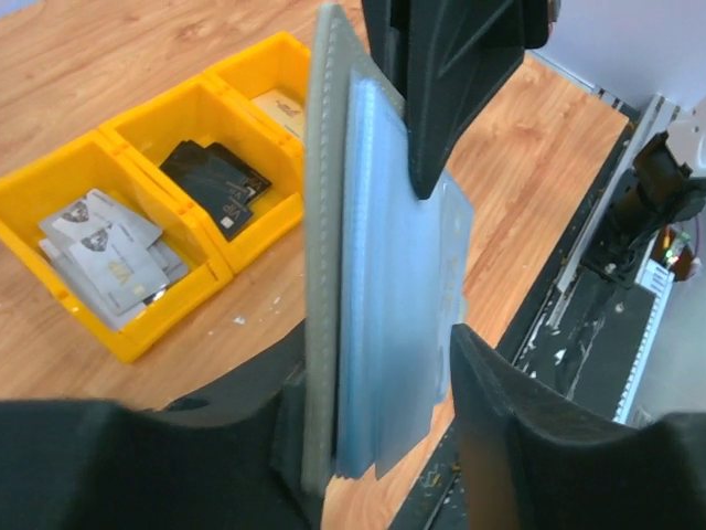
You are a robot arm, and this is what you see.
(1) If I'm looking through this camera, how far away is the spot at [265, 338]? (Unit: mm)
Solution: 471 mm
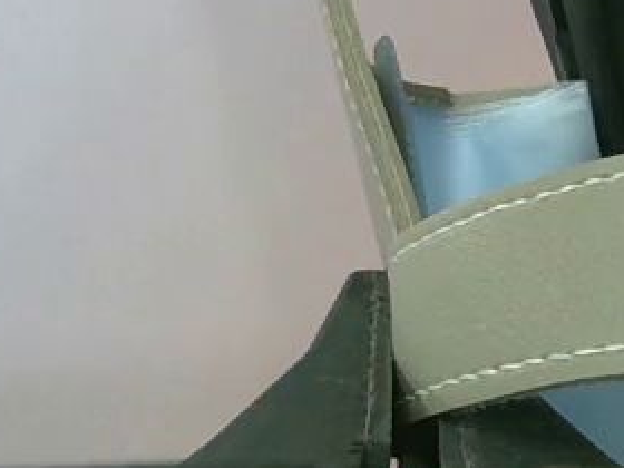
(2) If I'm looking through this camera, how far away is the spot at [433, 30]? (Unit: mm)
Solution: 887 mm
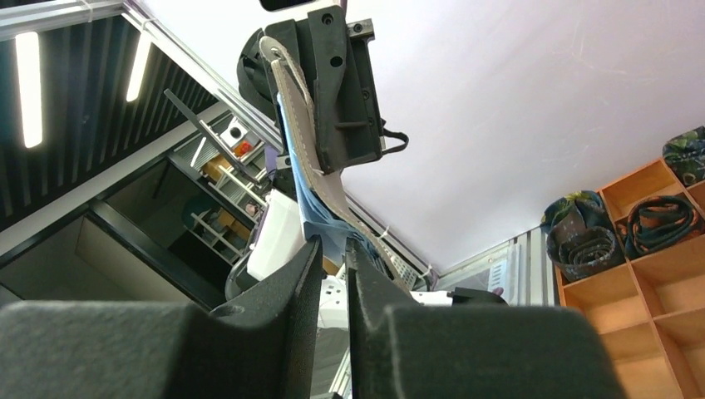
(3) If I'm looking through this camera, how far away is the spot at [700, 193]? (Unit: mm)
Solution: 426 mm
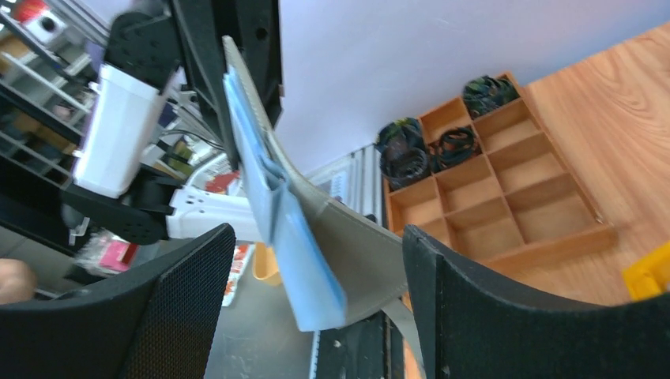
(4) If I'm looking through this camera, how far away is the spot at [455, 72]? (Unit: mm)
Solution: 641 mm
